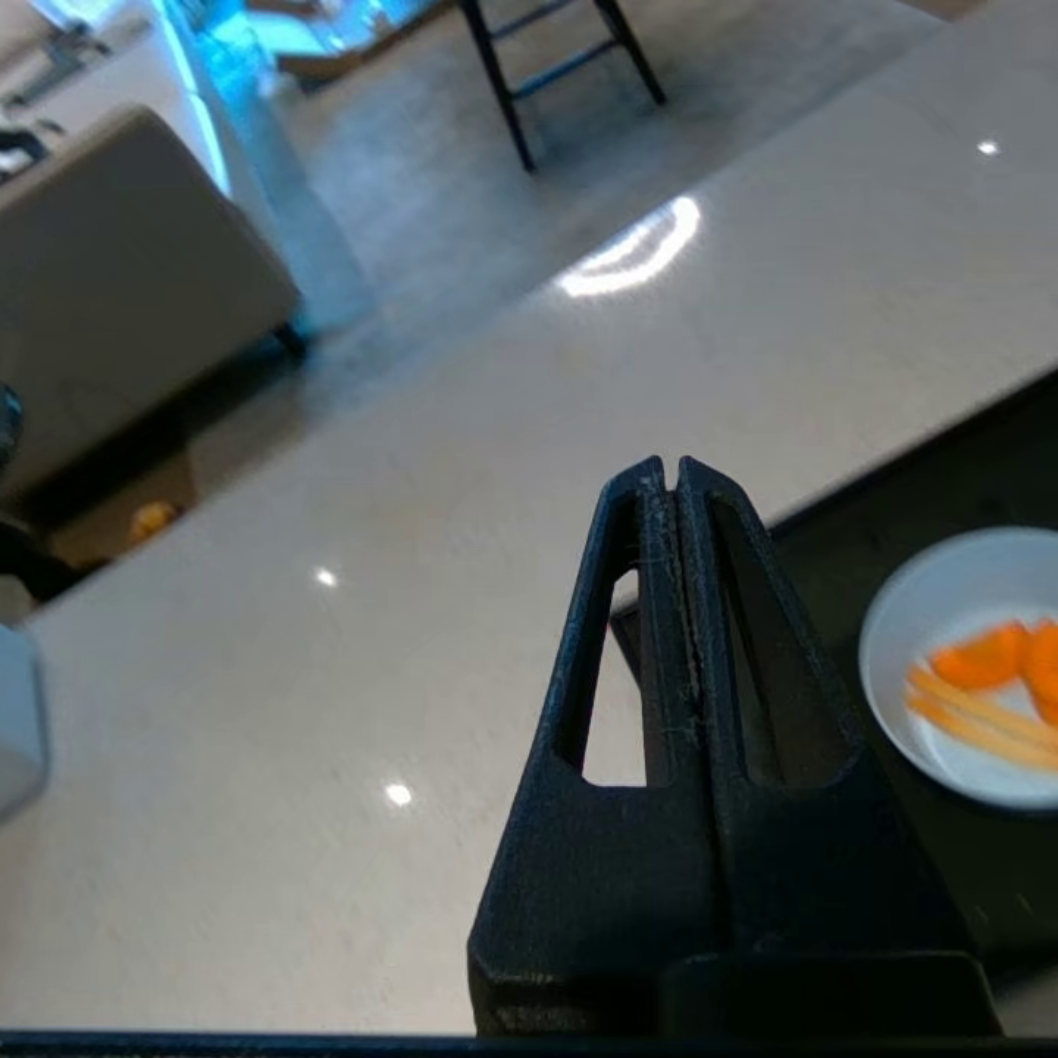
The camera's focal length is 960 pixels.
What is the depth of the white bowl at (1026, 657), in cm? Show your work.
Physical size ≈ 12.2 cm
Edge pixels: (1026, 529), (1026, 808)
Size in pixels = 808 - 529 = 279 px
Depth = focal length · physical size / size in pixels = 960 · 12.2 / 279 = 42.0 cm
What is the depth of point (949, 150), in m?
0.655
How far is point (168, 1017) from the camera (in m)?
0.496
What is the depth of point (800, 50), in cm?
227.0
